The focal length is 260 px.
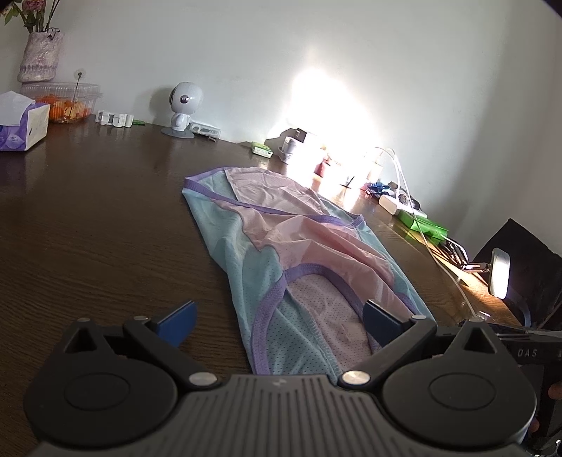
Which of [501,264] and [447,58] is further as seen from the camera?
[447,58]

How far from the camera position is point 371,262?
29.1 centimetres

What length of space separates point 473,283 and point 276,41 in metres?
0.724

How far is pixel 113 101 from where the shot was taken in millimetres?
531

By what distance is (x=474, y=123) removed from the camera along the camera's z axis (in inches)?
27.22

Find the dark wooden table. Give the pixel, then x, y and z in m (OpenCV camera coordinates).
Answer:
[87, 229], at (-0.165, -0.006, 0.187)

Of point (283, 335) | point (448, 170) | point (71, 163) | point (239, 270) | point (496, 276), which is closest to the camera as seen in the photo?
point (283, 335)

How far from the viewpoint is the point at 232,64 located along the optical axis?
559 millimetres

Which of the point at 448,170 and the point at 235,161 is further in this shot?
the point at 448,170

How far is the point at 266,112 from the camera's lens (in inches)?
25.27

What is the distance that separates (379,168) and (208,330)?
0.697 meters

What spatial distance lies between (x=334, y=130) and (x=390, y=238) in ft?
1.265

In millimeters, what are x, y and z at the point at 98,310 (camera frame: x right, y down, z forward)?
(-111, 47, 133)

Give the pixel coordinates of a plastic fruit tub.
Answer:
(64, 102)

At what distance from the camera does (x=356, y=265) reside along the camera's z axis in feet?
0.859

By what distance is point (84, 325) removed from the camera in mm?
74

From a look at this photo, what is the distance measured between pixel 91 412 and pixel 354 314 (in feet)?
0.737

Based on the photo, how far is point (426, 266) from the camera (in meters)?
0.397

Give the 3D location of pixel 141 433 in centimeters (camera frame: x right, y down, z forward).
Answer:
(-2.7, 4.0, 3.6)
